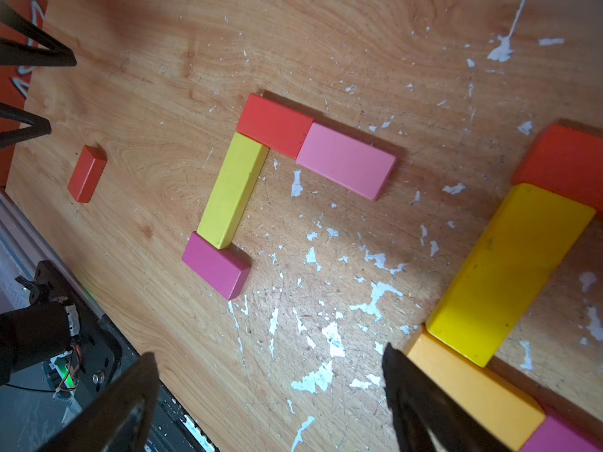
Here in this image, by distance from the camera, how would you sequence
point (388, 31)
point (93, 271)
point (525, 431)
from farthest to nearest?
point (93, 271) → point (388, 31) → point (525, 431)

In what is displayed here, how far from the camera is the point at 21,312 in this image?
24.5 cm

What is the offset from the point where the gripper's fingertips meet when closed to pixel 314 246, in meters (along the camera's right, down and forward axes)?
(0.020, -0.035, 0.101)

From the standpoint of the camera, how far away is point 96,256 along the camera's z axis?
0.29m

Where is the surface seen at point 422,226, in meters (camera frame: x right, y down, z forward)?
(0.076, 0.000, 0.173)

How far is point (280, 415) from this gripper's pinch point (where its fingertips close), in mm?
143

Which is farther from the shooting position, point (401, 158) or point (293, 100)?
point (293, 100)

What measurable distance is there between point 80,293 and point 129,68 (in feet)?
0.89

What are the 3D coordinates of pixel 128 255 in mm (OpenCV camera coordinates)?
(-197, 31, 266)

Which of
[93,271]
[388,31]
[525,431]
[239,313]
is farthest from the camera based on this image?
[93,271]

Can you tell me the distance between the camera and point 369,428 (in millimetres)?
183

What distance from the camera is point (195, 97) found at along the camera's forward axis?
0.769 ft

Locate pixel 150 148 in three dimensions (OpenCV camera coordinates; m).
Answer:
(-0.165, -0.078, 0.255)

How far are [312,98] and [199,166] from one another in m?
0.12

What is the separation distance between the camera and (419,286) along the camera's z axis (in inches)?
6.84

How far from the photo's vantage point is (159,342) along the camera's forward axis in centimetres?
25.0

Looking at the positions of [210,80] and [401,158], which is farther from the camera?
[210,80]

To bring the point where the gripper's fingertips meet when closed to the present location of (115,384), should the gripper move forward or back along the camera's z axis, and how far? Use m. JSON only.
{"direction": "back", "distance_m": 0.025}

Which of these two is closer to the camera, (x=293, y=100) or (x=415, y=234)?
(x=415, y=234)

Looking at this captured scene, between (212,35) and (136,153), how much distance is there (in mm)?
141

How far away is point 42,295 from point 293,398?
362mm

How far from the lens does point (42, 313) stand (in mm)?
257

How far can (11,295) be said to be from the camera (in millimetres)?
362

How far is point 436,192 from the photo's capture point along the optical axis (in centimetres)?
17.1

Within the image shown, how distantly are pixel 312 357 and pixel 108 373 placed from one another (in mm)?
246

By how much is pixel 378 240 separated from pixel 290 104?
0.12 m

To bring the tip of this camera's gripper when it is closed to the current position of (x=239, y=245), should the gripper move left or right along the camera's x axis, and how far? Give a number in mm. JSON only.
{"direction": "left", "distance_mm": 44}
